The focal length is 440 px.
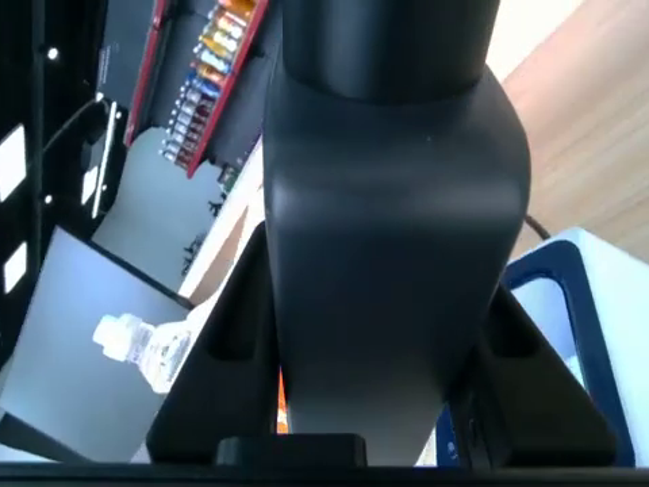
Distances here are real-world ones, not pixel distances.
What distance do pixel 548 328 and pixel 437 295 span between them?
5.02 inches

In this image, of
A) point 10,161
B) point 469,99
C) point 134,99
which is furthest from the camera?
point 10,161

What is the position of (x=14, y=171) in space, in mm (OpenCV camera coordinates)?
(-2706, -631, 3840)

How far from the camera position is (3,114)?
11.433 ft

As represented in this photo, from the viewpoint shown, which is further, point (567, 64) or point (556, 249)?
point (567, 64)

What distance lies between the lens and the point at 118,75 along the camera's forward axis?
2.314 meters

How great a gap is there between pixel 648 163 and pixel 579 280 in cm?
13.1

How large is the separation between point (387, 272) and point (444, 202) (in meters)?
0.013

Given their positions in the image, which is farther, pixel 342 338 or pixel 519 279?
pixel 519 279

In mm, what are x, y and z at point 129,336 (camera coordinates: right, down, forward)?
(-171, 81, 388)

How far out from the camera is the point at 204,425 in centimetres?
6.9

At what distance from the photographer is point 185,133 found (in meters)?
2.162

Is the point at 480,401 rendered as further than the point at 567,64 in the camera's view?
No

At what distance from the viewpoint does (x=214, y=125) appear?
209.5 cm

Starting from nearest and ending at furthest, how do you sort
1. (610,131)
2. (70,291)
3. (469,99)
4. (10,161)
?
1. (469,99)
2. (610,131)
3. (70,291)
4. (10,161)

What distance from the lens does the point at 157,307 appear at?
697mm

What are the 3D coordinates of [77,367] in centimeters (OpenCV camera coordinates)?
(-43.6, 21.9, 78.0)

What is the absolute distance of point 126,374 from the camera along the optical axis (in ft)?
2.565

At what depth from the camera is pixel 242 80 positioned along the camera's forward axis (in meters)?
2.039

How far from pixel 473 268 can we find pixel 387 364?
0.028m

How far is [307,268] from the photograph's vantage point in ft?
0.206

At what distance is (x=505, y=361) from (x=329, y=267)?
0.139ft

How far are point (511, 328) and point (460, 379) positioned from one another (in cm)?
1.5
